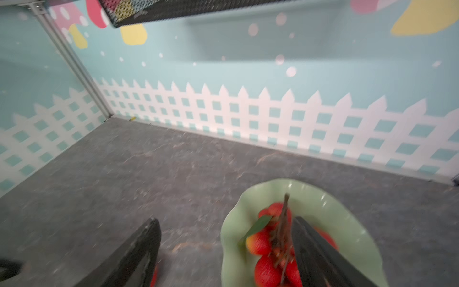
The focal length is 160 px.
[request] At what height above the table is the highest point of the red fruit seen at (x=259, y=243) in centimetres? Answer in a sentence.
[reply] Its top is 7.2 cm up.
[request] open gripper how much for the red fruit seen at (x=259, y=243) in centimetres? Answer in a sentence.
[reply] It measures about 3.6 cm.
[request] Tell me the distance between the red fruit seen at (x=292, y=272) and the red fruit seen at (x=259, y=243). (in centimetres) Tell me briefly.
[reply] About 5.3 cm.
